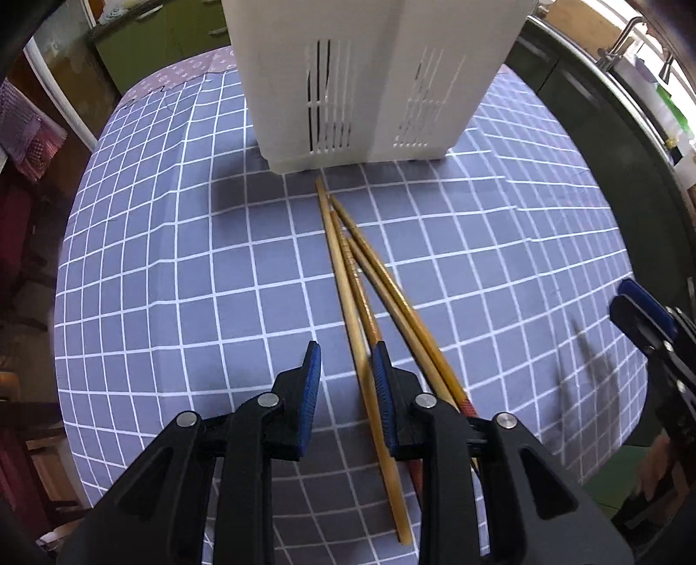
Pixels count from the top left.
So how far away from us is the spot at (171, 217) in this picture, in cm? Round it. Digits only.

15

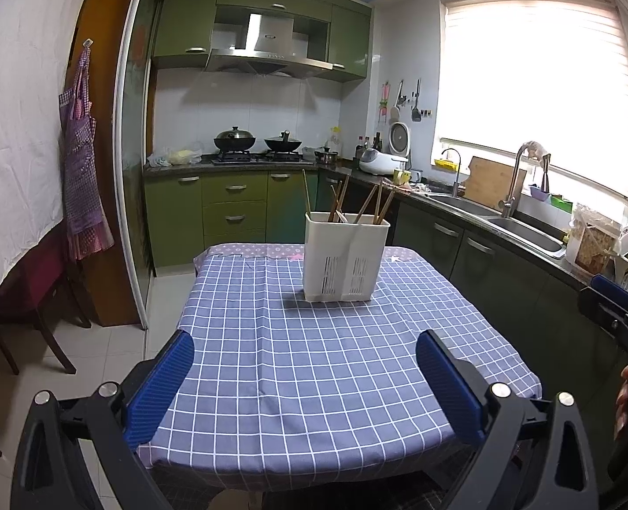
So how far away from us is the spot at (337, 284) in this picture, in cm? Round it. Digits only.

50

